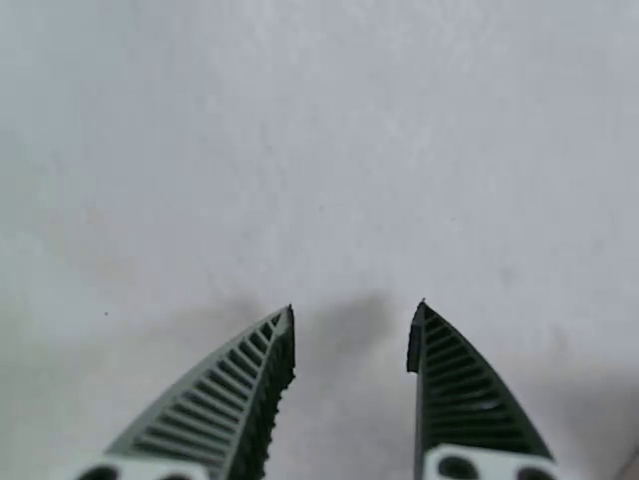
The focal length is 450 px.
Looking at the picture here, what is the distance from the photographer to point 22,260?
14.4cm

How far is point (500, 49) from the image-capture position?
153mm

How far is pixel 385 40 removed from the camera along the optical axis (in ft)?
0.49

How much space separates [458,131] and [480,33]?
0.110 feet

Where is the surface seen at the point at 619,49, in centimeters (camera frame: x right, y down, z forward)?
(10.3, -6.6, 15.5)

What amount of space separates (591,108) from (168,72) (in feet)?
0.47

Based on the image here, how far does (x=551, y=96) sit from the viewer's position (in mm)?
154

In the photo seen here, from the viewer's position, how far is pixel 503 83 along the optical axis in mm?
153

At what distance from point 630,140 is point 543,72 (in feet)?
0.13

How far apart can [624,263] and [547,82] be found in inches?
2.67

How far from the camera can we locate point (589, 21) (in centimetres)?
15.4

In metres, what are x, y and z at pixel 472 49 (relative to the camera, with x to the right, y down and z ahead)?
(0.051, -0.065, 0.152)

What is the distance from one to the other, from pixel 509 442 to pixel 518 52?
129 mm

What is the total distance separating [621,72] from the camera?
6.13 inches

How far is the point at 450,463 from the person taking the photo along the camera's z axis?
7.1 cm

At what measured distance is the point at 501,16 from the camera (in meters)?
0.15

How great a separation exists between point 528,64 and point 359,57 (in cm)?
5.8

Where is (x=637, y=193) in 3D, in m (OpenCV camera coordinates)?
(0.110, -0.017, 0.157)
